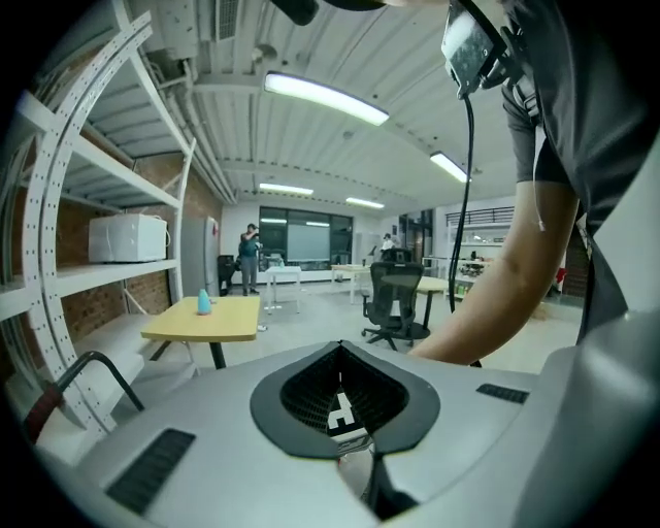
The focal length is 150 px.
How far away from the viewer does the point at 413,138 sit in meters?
1.832

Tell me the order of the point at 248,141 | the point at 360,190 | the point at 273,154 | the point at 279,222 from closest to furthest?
the point at 248,141 < the point at 273,154 < the point at 360,190 < the point at 279,222

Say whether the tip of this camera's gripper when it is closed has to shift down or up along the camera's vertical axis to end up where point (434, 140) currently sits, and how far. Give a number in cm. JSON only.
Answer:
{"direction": "up", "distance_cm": 203.1}

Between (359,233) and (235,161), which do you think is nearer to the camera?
(235,161)

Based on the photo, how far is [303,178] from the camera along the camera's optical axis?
128.64 inches

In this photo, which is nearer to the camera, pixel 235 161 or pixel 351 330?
pixel 351 330

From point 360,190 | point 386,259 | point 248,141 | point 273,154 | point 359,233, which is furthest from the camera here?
point 359,233

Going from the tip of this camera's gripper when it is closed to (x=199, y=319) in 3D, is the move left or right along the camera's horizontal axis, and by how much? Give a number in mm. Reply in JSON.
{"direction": "left", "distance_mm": 766}

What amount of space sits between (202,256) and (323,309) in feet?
7.289

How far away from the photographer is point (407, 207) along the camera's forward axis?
516.4 centimetres

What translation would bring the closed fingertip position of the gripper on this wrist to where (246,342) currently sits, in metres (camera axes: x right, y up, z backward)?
(-1.105, -0.934, -1.564)

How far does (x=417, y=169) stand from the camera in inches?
112.57

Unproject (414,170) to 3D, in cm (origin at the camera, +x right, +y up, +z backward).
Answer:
(175.9, 207.9, -291.9)

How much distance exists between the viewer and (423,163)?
256.9 centimetres

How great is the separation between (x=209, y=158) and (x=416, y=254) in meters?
7.756

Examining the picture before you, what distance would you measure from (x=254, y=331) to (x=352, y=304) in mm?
2840

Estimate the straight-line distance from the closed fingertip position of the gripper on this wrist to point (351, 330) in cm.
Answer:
228.1

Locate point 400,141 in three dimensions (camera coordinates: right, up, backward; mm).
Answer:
(952, 1772, -1799)

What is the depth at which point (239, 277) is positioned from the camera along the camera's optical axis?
178.31 inches

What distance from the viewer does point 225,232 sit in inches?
165.84

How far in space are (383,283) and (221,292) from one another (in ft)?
9.490

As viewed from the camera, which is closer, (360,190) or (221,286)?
(221,286)

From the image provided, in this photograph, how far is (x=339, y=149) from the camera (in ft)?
7.966

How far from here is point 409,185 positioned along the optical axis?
12.034 ft

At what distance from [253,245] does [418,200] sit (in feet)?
17.480

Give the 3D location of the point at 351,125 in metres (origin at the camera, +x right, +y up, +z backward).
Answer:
(0.240, 2.030, -1.810)

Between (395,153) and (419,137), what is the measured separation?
0.595 m
